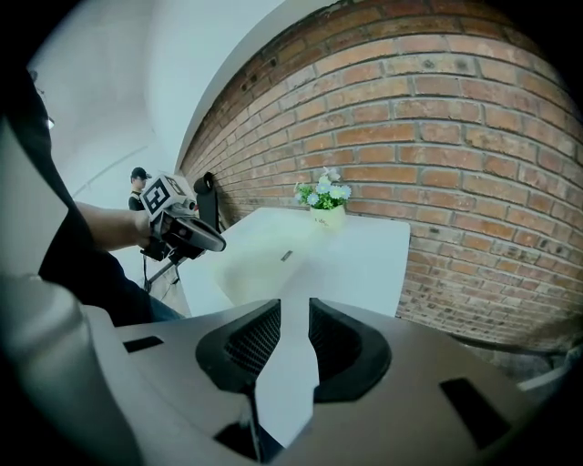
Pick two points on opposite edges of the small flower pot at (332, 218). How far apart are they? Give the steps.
Actual size ≈ 11.1 cm
Edge pixels: (313, 219), (345, 216)
Apparent size = √((345 - 313)² + (219 - 216)²) = 32 px
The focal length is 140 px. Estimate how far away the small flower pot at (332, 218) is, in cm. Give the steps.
Distance from the camera = focal length × actual size / apparent size = 140 × 11.1 / 32 = 48.6 cm
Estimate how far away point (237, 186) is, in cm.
95.4
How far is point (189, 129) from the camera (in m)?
0.70
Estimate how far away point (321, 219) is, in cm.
46.4
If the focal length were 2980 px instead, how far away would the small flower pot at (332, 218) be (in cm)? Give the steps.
Distance from the camera = focal length × actual size / apparent size = 2980 × 11.1 / 32 = 1033.7 cm
